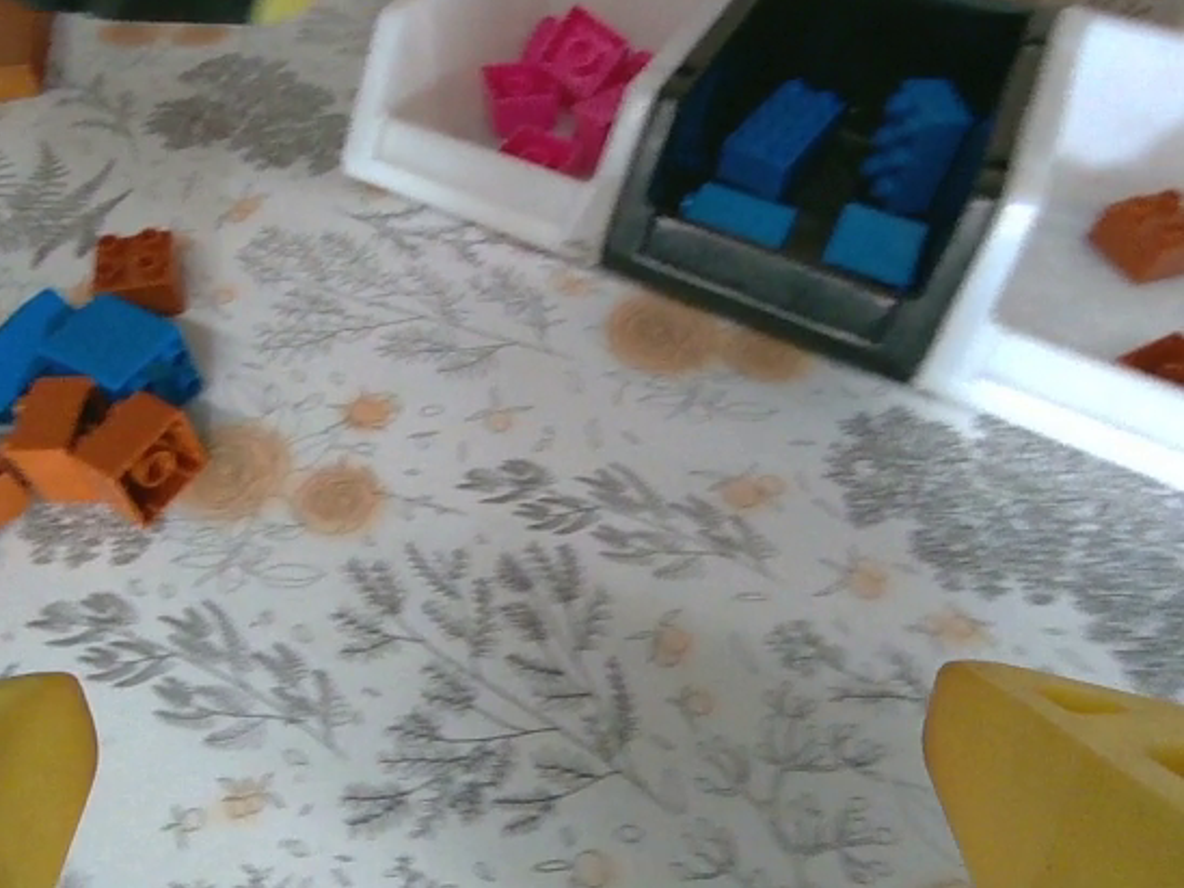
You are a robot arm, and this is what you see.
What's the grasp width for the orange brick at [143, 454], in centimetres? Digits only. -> 3.6
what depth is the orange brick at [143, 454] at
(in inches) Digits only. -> 10.9
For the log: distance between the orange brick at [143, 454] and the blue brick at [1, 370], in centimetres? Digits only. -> 6.5
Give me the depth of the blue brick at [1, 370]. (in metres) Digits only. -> 0.292
